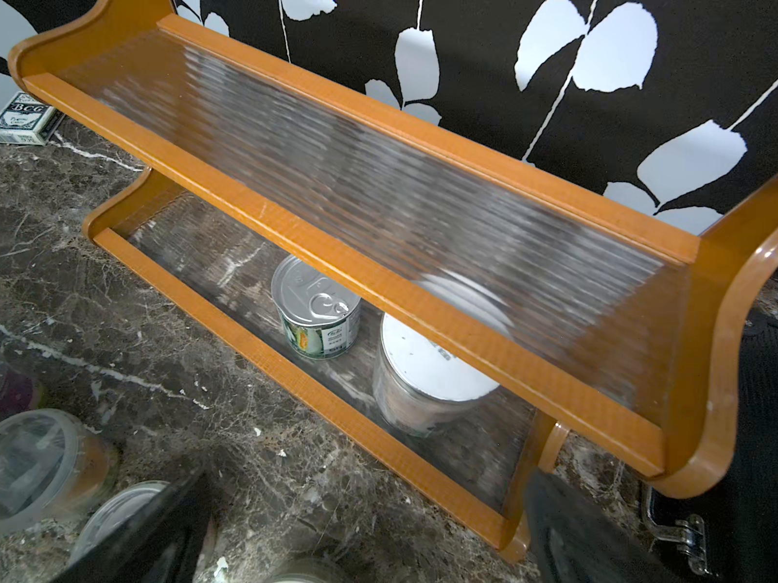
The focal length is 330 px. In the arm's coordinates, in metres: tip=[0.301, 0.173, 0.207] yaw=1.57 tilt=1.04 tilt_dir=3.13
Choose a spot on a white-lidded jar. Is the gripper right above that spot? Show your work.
White-lidded jar: pixel (430, 387)
Spot straight below the gripper: (358, 512)
Error right in the picture ≈ 0.040 m
Error up in the picture ≈ 0.054 m
Picture right, in the arm's axes = (cos(yaw), sin(yaw)) = (cos(1.57), sin(1.57)) = (0.001, 1.000)
Picture up, in the arm's axes = (-sin(yaw), cos(yaw)) = (-1.000, 0.001)
Move = error right · picture right + error up · picture up = 0.040 · (0.001, 1.000) + 0.054 · (-1.000, 0.001) = (-0.054, 0.040) m
New position = tip + move = (0.301, 0.173) + (-0.054, 0.040) = (0.247, 0.213) m
Length of the move = √((-0.054)² + 0.040²) = 0.067 m
Lined up (within 0.02 m)? 0.067 ≥ 0.02, so no
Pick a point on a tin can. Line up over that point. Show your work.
Tin can: pixel (320, 308)
Spot straight below the gripper: (358, 512)
Error right in the picture ≈ -0.033 m
Error up in the picture ≈ 0.125 m
Picture right, in the arm's axes = (cos(yaw), sin(yaw)) = (cos(1.57), sin(1.57)) = (0.001, 1.000)
Picture up, in the arm's axes = (-sin(yaw), cos(yaw)) = (-1.000, 0.001)
Move = error right · picture right + error up · picture up = -0.033 · (0.001, 1.000) + 0.125 · (-1.000, 0.001) = (-0.125, -0.033) m
New position = tip + move = (0.301, 0.173) + (-0.125, -0.033) = (0.176, 0.140) m
Length of the move = √((-0.125)² + (-0.033)²) = 0.129 m
Lined up to begin with (within 0.02 m)? 0.129 ≥ 0.02, so no
